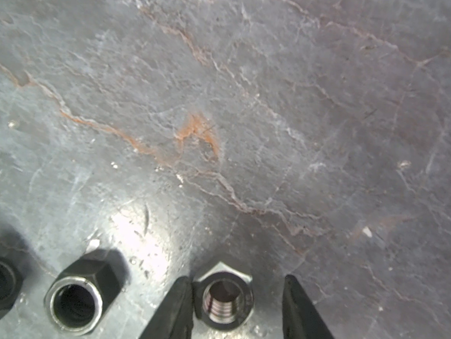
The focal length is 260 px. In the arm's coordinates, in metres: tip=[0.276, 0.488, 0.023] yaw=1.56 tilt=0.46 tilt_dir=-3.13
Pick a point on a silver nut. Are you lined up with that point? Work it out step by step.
Silver nut: at (225, 300)
Spot straight below the gripper: (234, 290)
Gap right in the picture ≈ -0.004 m
Gap up in the picture ≈ -0.005 m
Picture right, in the arm's axes = (cos(yaw), sin(yaw)) = (cos(1.56), sin(1.56)) = (0.011, 1.000)
Picture up, in the arm's axes = (-sin(yaw), cos(yaw)) = (-1.000, 0.011)
Move = gap right × picture right + gap up × picture up = -0.004 × (0.011, 1.000) + (-0.005) × (-1.000, 0.011) = (0.005, -0.004) m
Goal = tip + move = (0.276, 0.488) + (0.005, -0.004) = (0.281, 0.484) m
Distance to move = √(0.005² + (-0.004)²) = 0.006 m
Lined up (within 0.02 m)? 0.006 < 0.02, so yes
